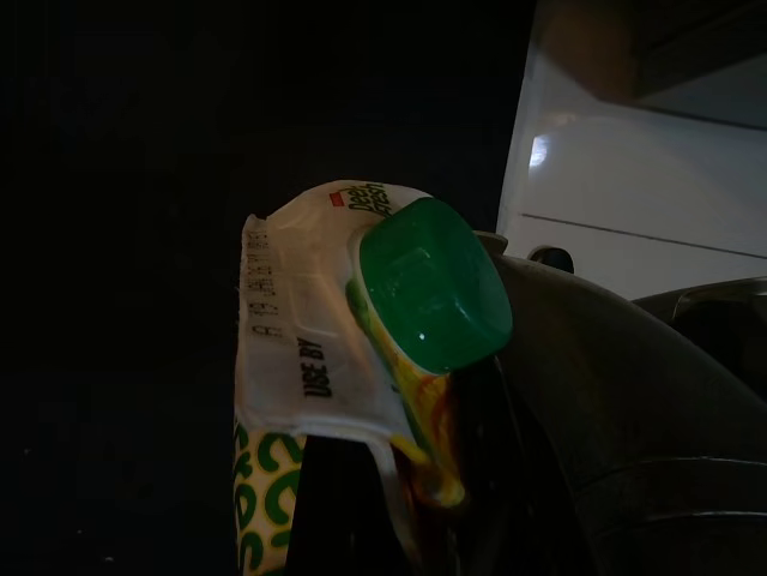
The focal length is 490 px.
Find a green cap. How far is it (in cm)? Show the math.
Position in the image: (433, 282)
Edge pixels: (394, 215), (475, 361)
Size in the image = √((475 − 394)² + (361 − 215)²) = 167 px
Actual size ≈ 2.5 cm
Depth = focal length × actual size ÷ size in the image = 490 × 2.5 ÷ 167 = 7.3 cm
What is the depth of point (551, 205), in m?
0.591
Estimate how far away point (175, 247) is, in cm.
43.9
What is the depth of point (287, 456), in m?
0.071
